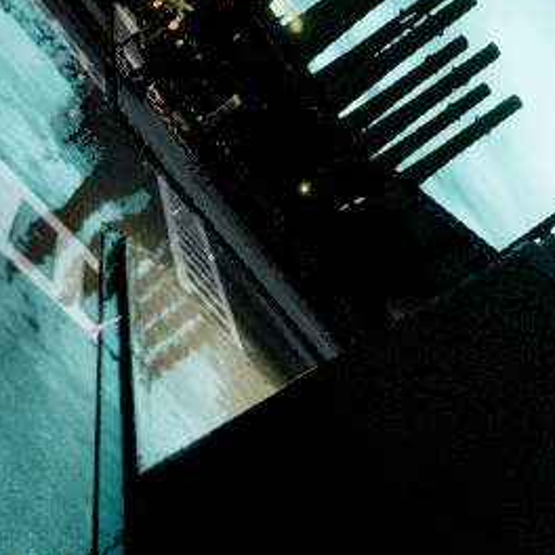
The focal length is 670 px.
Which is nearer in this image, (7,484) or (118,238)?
(7,484)

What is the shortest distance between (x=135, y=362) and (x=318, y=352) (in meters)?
22.3

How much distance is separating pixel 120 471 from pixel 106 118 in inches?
692

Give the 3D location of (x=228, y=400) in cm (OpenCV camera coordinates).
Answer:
(-97, 240, 1291)

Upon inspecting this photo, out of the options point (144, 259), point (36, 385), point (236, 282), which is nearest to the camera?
point (36, 385)

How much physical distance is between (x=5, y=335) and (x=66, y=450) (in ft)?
5.06

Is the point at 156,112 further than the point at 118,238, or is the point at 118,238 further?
the point at 156,112

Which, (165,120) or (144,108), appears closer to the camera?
(144,108)

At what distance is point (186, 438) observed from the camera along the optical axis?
9.71 meters

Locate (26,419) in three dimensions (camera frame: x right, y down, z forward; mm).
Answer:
(-2595, 1479, 6953)

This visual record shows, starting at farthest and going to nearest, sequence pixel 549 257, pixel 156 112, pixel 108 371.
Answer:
pixel 156 112 → pixel 108 371 → pixel 549 257

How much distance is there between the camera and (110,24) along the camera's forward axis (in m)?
51.0

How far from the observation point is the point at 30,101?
51.3 feet

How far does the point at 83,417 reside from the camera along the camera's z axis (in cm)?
803

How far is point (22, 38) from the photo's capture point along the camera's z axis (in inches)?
764

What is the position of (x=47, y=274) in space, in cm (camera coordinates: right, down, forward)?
(-336, -2, 995)

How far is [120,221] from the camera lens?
1580 centimetres

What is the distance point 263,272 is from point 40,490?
26.8m

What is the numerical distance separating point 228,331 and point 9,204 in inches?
346

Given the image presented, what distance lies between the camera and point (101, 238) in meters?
13.4

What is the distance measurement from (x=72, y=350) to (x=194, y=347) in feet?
14.4

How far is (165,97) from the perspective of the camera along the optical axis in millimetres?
45720

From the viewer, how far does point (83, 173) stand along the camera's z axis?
15.6 meters
